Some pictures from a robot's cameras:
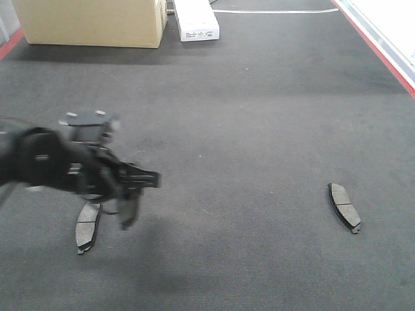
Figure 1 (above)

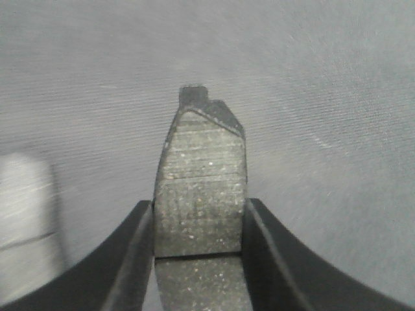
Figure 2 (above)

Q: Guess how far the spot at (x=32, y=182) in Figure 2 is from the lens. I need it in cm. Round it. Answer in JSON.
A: {"estimate_cm": 20}
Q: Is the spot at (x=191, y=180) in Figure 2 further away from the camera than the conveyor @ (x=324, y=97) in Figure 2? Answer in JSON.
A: {"estimate": false}
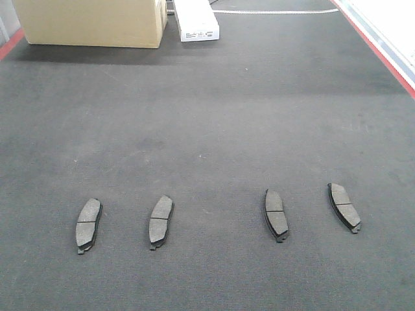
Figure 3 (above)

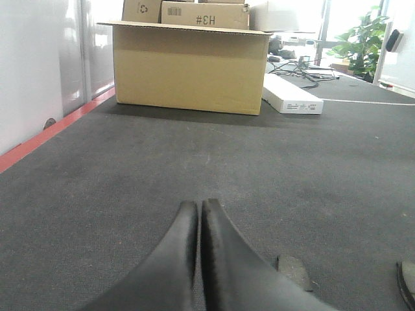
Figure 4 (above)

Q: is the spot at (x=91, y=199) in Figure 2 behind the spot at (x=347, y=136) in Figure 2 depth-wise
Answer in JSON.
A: {"estimate": false}
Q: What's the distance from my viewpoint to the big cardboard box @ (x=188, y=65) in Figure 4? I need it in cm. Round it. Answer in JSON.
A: {"estimate_cm": 94}
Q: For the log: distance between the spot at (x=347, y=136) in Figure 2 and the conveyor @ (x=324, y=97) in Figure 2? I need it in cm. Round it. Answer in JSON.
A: {"estimate_cm": 4}
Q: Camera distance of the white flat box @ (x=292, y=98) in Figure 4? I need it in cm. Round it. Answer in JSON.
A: {"estimate_cm": 104}
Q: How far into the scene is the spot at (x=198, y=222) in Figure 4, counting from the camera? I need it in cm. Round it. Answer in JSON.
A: {"estimate_cm": 11}
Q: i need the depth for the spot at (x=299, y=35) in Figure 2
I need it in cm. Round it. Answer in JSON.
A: {"estimate_cm": 28}
